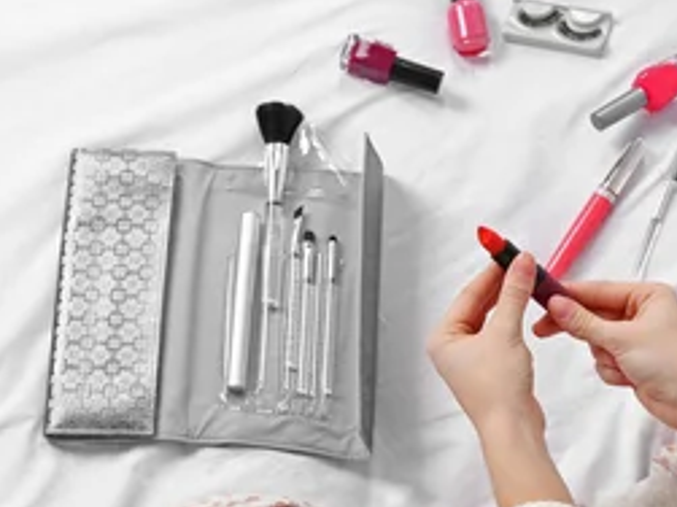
> What distance is the nail polish bottle located at [648, 93] from the camera at, in m?
1.4 metres
> Quick one: depth of the pink nail polish bottle located at [465, 9], in m?
1.4 metres
> Depth of the pink lipstick tube located at [597, 211] from the viewer, in m?
1.4 metres
> What is the depth value of the point at [55, 14], in m?
1.5 metres
> Check whether the distance from the camera to the gray brush roll case exceeds 0.82 metres.
yes
> Under 1.1 metres from the camera, the point at [462, 9]?
no
> camera to the makeup brush located at [273, 227] distance pls
[m]
1.4 metres
